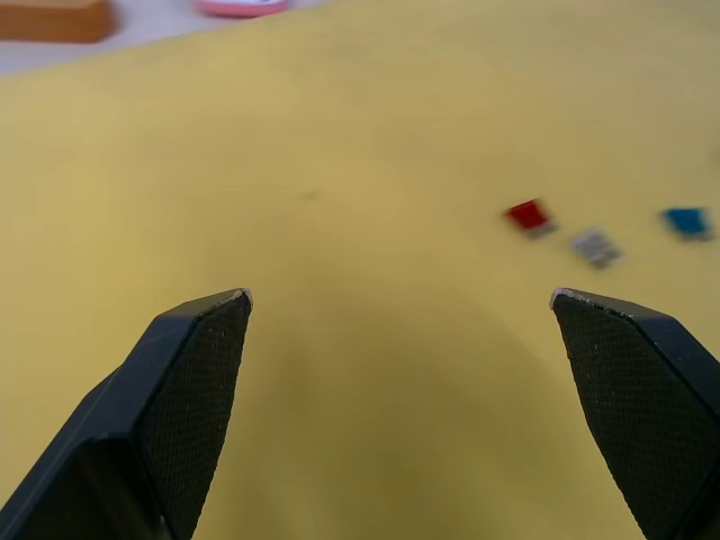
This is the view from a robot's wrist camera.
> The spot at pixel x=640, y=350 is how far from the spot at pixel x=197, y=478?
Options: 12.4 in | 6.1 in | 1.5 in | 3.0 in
3.0 in
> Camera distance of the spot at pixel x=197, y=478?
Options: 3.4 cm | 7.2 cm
7.2 cm
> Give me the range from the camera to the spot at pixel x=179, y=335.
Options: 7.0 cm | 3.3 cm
7.0 cm
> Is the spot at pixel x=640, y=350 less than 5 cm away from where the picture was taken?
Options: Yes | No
No
